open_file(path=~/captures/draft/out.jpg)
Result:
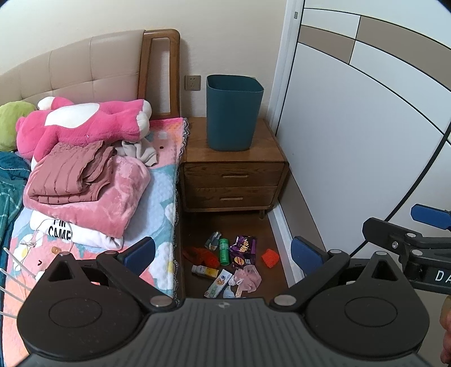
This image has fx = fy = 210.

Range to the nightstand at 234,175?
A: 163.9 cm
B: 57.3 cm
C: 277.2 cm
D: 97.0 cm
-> D: 97.0 cm
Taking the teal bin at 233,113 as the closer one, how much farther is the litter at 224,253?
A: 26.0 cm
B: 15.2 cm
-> A: 26.0 cm
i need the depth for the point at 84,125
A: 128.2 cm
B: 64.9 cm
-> B: 64.9 cm
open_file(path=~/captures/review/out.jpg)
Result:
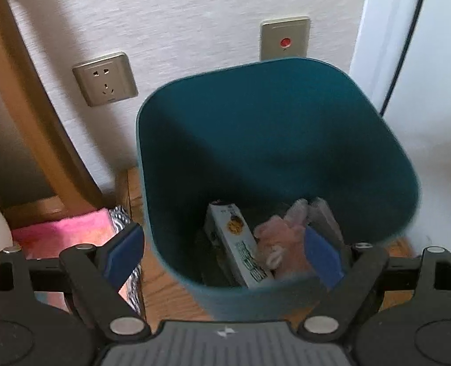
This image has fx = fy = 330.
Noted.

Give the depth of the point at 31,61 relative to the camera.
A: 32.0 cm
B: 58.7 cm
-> A: 32.0 cm
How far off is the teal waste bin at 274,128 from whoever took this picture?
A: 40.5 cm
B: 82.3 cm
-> A: 40.5 cm
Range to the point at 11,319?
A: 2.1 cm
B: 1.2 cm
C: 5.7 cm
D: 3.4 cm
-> C: 5.7 cm
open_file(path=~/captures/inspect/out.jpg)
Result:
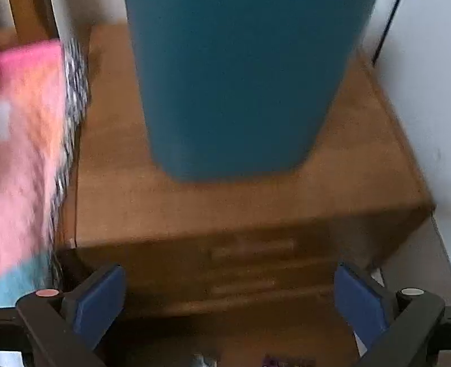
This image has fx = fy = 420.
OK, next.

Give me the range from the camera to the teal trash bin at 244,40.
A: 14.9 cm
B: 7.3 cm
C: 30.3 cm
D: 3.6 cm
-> C: 30.3 cm
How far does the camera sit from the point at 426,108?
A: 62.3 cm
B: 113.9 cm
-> A: 62.3 cm
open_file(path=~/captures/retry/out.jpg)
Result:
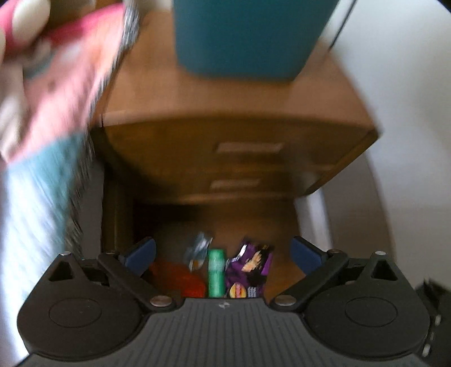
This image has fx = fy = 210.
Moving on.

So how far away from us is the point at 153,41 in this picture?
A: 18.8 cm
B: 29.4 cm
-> B: 29.4 cm
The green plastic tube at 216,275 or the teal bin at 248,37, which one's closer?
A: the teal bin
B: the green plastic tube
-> A: the teal bin
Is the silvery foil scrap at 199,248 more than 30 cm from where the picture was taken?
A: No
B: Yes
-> B: Yes
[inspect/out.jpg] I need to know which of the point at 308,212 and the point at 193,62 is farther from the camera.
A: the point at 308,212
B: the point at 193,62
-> A: the point at 308,212
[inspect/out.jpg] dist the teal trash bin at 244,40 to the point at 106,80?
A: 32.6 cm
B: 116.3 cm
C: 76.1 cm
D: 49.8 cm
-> A: 32.6 cm
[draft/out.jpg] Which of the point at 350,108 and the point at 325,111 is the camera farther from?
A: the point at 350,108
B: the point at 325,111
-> B: the point at 325,111
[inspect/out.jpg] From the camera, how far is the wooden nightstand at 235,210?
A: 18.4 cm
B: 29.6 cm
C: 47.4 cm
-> C: 47.4 cm
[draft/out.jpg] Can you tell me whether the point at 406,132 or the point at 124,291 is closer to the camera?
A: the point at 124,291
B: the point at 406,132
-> A: the point at 124,291
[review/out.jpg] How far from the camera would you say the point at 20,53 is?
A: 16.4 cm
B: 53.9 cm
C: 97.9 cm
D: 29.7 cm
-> D: 29.7 cm
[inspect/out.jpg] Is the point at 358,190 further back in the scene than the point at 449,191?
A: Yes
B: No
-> B: No
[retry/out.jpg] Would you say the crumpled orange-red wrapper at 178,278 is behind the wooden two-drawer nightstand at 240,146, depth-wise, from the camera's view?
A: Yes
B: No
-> A: Yes
